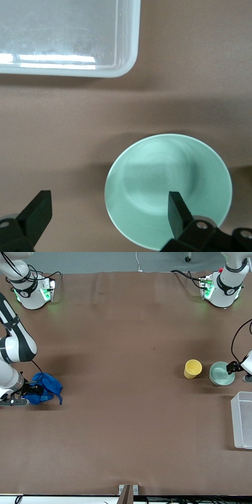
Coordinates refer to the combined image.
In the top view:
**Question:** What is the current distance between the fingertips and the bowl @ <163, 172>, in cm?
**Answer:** 9.2

